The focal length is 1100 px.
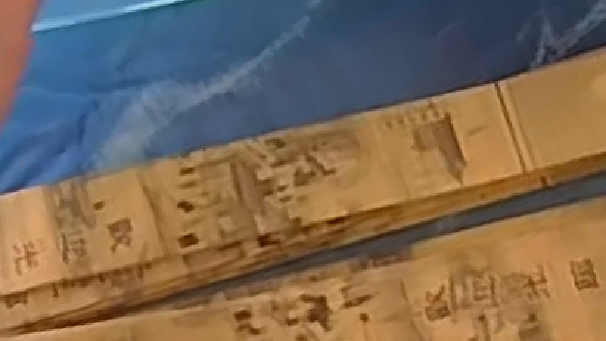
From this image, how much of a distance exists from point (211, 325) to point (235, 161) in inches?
2.05

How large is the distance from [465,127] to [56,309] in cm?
13.6

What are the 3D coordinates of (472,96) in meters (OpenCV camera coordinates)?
(0.053, -0.023, 0.344)

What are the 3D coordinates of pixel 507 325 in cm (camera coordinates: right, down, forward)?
(5.8, 4.4, 31.6)

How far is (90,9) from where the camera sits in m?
0.35

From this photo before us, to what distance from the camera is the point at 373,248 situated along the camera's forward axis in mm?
338

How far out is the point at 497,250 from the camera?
326 millimetres

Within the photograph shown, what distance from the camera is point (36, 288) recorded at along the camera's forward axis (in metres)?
0.32

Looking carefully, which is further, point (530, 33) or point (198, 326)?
point (530, 33)

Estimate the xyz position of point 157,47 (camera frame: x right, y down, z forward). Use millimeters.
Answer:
(-47, -39, 349)

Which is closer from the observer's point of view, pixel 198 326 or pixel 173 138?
pixel 198 326

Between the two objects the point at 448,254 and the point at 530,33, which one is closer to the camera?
the point at 448,254

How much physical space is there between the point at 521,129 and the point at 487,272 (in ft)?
0.16

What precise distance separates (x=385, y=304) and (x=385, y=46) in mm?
95

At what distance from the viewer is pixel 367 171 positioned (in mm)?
334

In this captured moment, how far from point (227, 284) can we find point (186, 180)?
0.03 meters

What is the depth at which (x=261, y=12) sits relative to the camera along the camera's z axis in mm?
357

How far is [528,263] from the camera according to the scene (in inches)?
12.67

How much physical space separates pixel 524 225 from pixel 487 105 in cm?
3.9

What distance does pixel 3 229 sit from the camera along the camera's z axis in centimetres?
32.6

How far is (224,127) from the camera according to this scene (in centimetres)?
35.3
